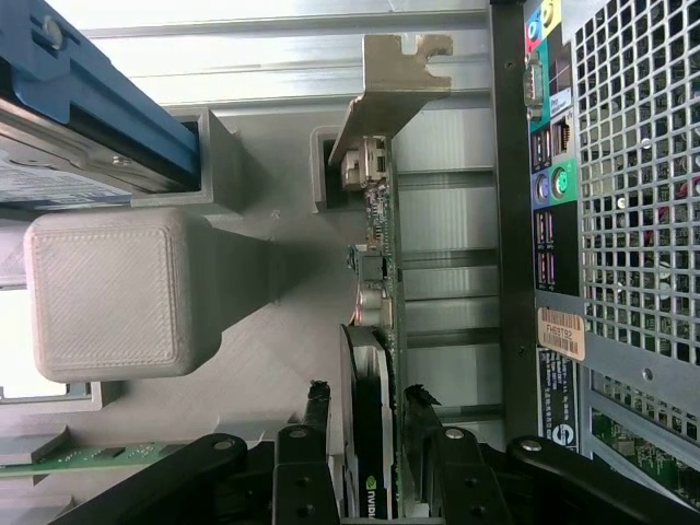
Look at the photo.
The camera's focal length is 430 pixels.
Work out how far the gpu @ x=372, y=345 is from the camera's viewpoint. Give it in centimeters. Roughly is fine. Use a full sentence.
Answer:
Measured from the camera, the gpu @ x=372, y=345 is 14 centimeters away.
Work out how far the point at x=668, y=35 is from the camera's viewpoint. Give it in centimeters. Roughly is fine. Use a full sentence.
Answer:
Measured from the camera, the point at x=668, y=35 is 11 centimeters away.
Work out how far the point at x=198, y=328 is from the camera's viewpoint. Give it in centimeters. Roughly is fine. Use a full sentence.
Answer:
Measured from the camera, the point at x=198, y=328 is 7 centimeters away.
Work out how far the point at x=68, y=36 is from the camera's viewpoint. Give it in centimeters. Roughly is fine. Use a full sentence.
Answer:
Measured from the camera, the point at x=68, y=36 is 9 centimeters away.
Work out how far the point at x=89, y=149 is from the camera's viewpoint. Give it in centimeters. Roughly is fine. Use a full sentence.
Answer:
Measured from the camera, the point at x=89, y=149 is 11 centimeters away.
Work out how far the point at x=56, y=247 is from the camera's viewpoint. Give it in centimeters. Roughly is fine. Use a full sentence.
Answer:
Measured from the camera, the point at x=56, y=247 is 7 centimeters away.
